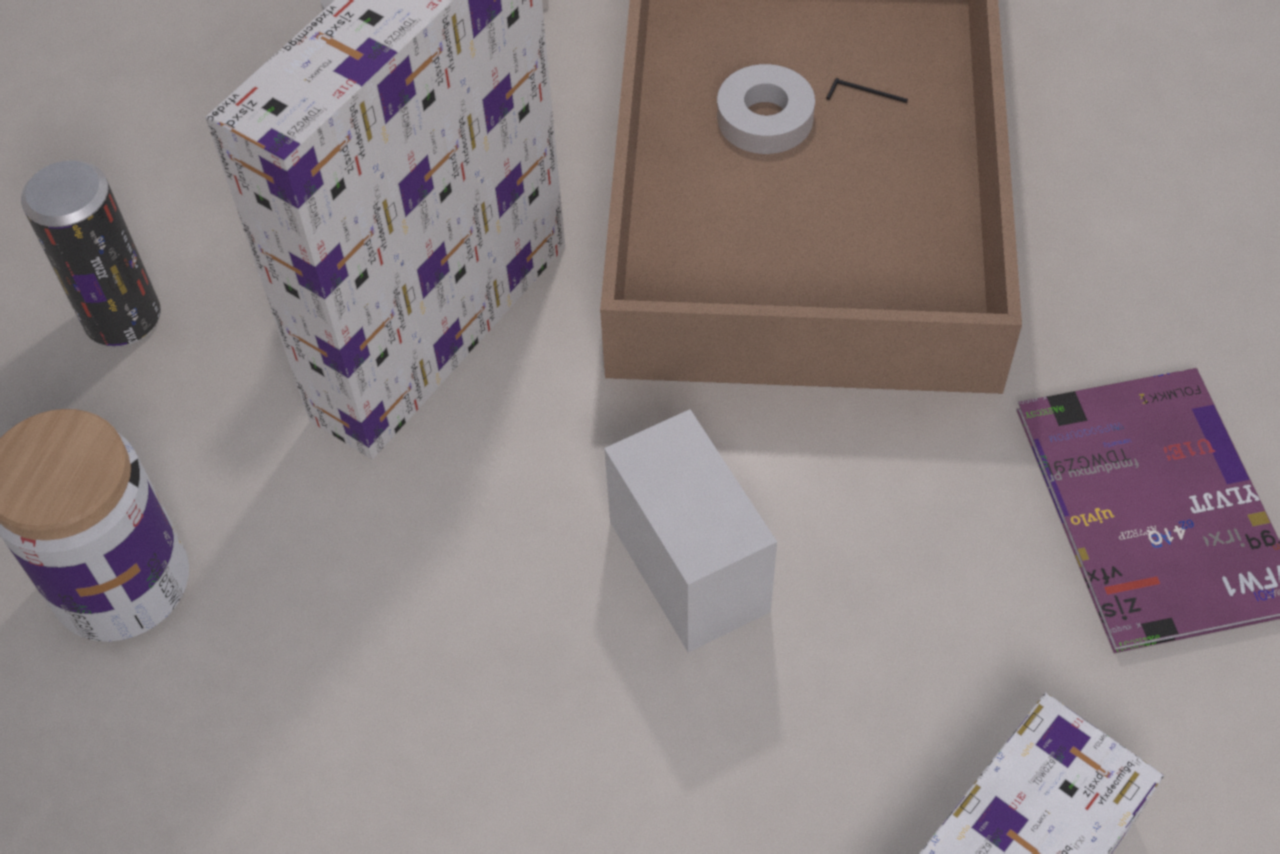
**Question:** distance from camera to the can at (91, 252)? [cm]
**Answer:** 105.2 centimeters.

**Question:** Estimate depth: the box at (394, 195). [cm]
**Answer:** 94.9 centimeters.

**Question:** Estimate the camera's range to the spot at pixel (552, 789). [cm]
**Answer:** 95.9 centimeters.

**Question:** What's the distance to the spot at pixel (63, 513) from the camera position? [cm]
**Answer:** 90.7 centimeters.

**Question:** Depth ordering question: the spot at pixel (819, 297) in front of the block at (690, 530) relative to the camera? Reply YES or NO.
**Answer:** NO.

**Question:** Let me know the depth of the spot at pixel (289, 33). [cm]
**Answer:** 129.6 centimeters.

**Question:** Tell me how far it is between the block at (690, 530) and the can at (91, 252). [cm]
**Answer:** 41.9 centimeters.

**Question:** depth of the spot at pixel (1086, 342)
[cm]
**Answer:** 111.9 centimeters.

